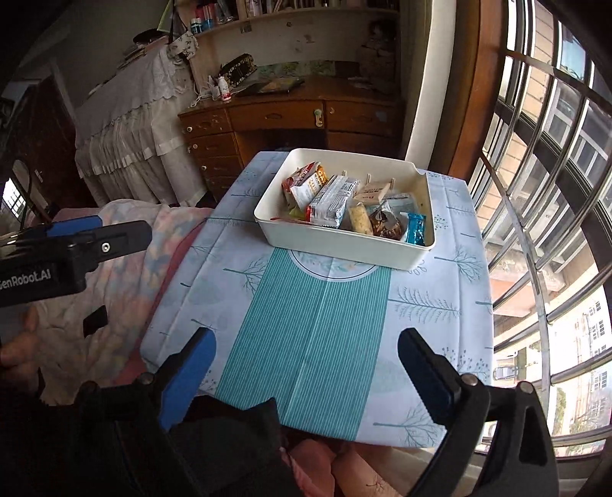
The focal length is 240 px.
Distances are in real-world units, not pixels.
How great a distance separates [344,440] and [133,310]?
25.03 inches

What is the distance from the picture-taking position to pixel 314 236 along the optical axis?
1.264 ft

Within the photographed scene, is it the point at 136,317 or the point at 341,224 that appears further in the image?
the point at 136,317

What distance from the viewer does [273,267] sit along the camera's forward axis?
43.6 centimetres

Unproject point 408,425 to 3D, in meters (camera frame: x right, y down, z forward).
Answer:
(0.151, 0.241, 0.262)

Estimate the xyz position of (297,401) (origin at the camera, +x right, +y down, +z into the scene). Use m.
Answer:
(-0.015, 0.204, 0.303)

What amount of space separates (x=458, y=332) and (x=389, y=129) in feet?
2.895

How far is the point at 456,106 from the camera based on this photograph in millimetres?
509

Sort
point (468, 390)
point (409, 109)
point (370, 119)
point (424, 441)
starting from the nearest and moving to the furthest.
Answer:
point (468, 390) < point (424, 441) < point (409, 109) < point (370, 119)

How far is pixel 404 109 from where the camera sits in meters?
0.757

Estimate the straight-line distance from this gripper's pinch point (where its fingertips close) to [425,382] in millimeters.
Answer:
70

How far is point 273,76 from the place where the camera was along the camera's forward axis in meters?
1.149

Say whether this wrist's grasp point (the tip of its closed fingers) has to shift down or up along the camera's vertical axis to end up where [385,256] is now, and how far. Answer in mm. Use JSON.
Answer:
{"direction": "up", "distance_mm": 48}

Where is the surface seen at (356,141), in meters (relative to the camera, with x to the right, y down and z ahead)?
(0.227, -0.561, 0.958)

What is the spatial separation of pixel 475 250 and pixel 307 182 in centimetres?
38.3

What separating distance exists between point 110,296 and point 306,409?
0.707 meters

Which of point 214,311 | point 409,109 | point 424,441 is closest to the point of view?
point 424,441

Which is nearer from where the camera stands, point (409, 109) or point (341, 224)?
point (341, 224)

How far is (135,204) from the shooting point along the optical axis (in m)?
0.846

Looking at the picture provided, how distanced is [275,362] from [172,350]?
198mm

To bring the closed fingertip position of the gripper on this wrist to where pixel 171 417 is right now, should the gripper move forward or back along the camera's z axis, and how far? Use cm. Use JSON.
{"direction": "back", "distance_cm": 6.4}

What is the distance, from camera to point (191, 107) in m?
0.994

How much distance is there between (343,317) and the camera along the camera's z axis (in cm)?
37.1

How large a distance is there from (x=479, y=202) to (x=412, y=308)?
1.702 feet

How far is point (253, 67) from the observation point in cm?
107.1

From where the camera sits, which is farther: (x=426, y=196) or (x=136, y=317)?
(x=136, y=317)

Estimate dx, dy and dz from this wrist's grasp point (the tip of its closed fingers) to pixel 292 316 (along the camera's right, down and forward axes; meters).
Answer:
(-0.026, 0.051, 0.251)
